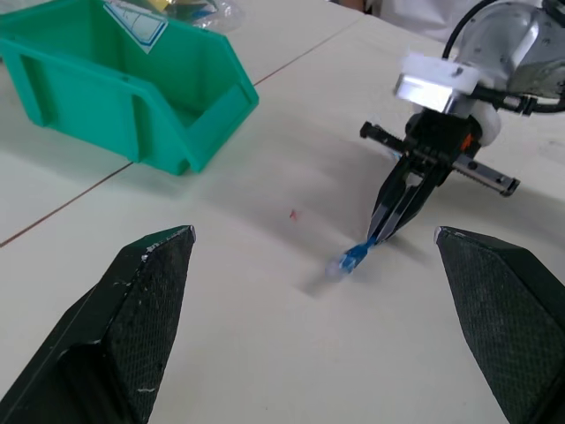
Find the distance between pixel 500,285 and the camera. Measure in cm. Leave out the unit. 7.3
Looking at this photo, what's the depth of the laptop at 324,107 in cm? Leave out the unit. Not in frame
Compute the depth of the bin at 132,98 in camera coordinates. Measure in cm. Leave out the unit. 22.7
